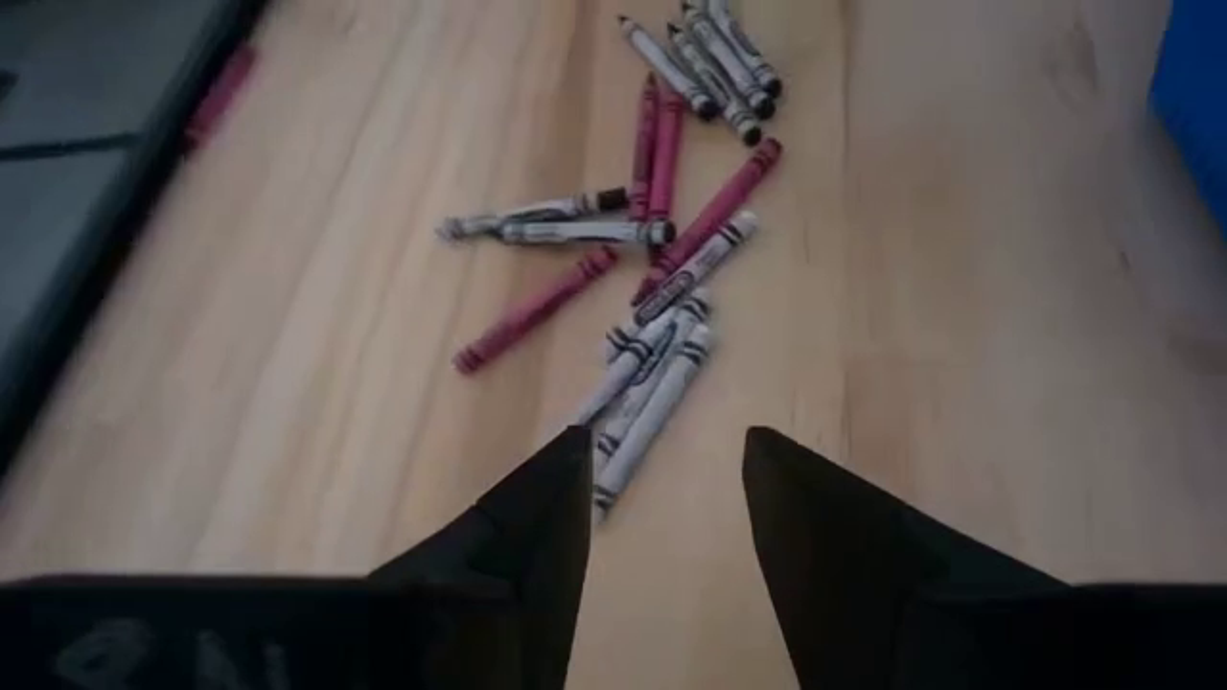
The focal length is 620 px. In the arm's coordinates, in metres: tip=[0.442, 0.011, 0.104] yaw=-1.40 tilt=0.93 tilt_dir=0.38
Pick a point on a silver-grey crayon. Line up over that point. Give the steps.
Silver-grey crayon: pixel (624, 462)
Going straight down, the gripper lands at: (737, 576)
Offset right in the image ≈ -0.034 m
Offset up in the image ≈ 0.037 m
Image right, in the arm's axes = (cos(yaw), sin(yaw)) = (cos(-1.40), sin(-1.40)) = (0.170, -0.985)
Image up, in the arm's axes = (-sin(yaw), cos(yaw)) = (0.985, 0.170)
Move = offset right · image right + offset up · image up = -0.034 · (0.170, -0.985) + 0.037 · (0.985, 0.170) = (0.031, 0.040) m
Target = tip + move = (0.442, 0.011) + (0.031, 0.040) = (0.473, 0.051) m
Length of the move = √(0.031² + 0.040²) = 0.051 m
Already lined up (within 0.02 m)? 0.051 ≥ 0.02, so no
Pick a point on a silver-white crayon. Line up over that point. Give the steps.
Silver-white crayon: pixel (654, 232)
Going straight down, the gripper lands at: (737, 576)
Offset right in the image ≈ -0.017 m
Offset up in the image ≈ 0.125 m
Image right, in the arm's axes = (cos(yaw), sin(yaw)) = (cos(-1.40), sin(-1.40)) = (0.170, -0.985)
Image up, in the arm's axes = (-sin(yaw), cos(yaw)) = (0.985, 0.170)
Move = offset right · image right + offset up · image up = -0.017 · (0.170, -0.985) + 0.125 · (0.985, 0.170) = (0.120, 0.038) m
Target = tip + move = (0.442, 0.011) + (0.120, 0.038) = (0.562, 0.049) m
Length of the move = √(0.120² + 0.038²) = 0.126 m
Already lined up (within 0.02 m)? 0.126 ≥ 0.02, so no
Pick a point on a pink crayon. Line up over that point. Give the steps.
Pink crayon: pixel (530, 315)
Going straight down, the gripper lands at: (737, 576)
Offset right in the image ≈ -0.072 m
Offset up in the image ≈ 0.103 m
Image right, in the arm's axes = (cos(yaw), sin(yaw)) = (cos(-1.40), sin(-1.40)) = (0.170, -0.985)
Image up, in the arm's axes = (-sin(yaw), cos(yaw)) = (0.985, 0.170)
Move = offset right · image right + offset up · image up = -0.072 · (0.170, -0.985) + 0.103 · (0.985, 0.170) = (0.089, 0.088) m
Target = tip + move = (0.442, 0.011) + (0.089, 0.088) = (0.531, 0.099) m
Length of the move = √(0.089² + 0.088²) = 0.125 m
Already lined up (within 0.02 m)? 0.125 ≥ 0.02, so no
